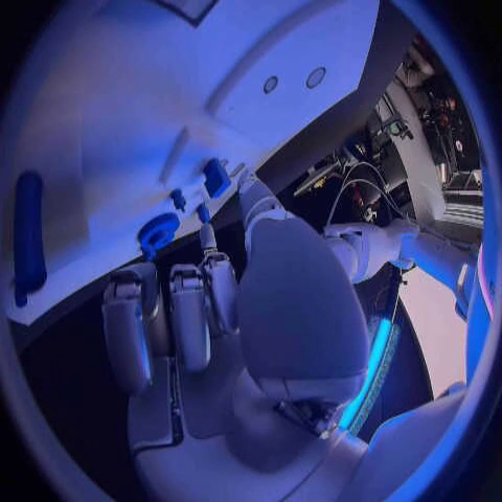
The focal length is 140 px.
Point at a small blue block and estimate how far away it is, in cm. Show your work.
Position in the image: (217, 176)
Opposite edges: (209, 162), (222, 194)
Apparent span = sqrt((222 - 209)^2 + (194 - 162)^2) = 35 px
Physical span ≈ 3.1 cm
Distance from the camera = focal length * physical span / apparent span = 140 * 3.1 / 35 = 12.4 cm
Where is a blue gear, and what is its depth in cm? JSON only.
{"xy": [157, 230], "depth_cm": 15.8}
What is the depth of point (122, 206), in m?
0.093
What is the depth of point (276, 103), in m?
0.096
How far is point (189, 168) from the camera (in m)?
0.115
